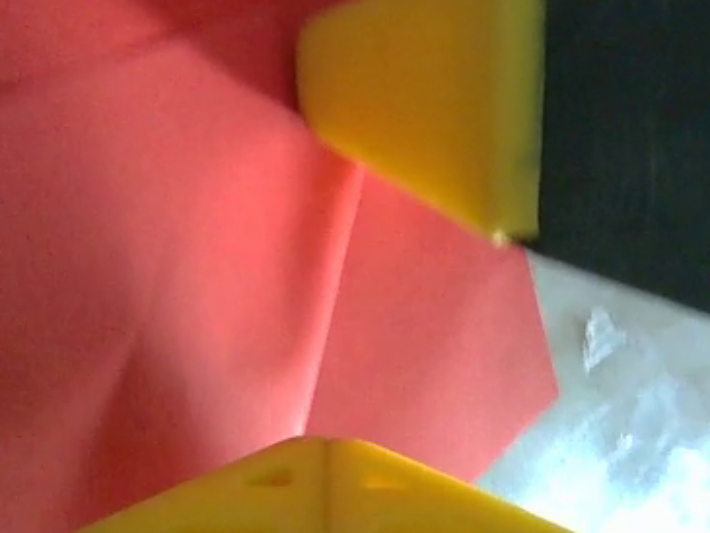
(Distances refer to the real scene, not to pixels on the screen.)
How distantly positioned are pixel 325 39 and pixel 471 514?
0.200 ft

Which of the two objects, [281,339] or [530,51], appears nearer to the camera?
[530,51]

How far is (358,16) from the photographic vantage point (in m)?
0.094

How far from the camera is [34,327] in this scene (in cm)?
9.0

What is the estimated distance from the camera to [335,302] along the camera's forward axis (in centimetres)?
12.0

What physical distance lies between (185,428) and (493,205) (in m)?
0.052

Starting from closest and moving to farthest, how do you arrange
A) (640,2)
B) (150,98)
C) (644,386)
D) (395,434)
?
(640,2) < (150,98) < (395,434) < (644,386)

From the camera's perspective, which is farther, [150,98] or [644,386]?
[644,386]

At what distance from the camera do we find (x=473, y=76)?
8.2 centimetres

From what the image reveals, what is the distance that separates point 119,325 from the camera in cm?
9.7

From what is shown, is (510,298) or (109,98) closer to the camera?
(109,98)

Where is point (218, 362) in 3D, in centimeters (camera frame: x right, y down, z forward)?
(-1.9, 1.3, 10.8)

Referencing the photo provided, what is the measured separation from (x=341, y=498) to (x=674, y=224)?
1.72 inches

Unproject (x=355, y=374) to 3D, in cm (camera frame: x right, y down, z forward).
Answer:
(0.0, 1.7, 12.5)

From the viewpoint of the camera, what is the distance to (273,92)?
0.107 metres

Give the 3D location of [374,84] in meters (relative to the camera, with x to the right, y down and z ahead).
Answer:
(0.002, -0.023, 0.095)

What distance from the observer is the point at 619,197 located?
0.266 ft

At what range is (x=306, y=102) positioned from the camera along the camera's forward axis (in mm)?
107

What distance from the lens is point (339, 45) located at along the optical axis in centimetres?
9.8

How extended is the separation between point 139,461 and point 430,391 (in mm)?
55

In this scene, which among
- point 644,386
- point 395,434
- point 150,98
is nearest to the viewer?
point 150,98
